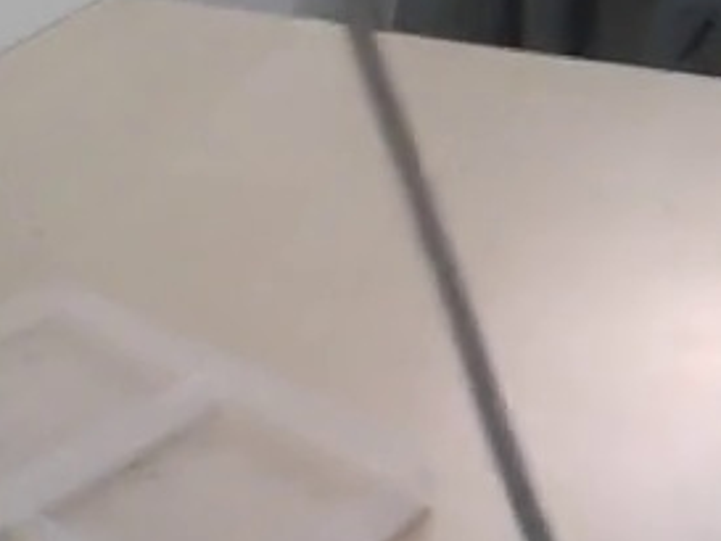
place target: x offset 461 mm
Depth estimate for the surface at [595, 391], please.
about 48.0 cm

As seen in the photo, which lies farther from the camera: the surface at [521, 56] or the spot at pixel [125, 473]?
the surface at [521, 56]

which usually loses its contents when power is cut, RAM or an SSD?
RAM

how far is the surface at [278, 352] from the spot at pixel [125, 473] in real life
about 9.4 cm

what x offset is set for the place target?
461 mm

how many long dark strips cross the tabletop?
Just one

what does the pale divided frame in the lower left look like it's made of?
It looks like white or translucent plastic.

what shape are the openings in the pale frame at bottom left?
They look roughly rectangular.

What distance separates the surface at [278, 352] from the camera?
about 49.6 cm

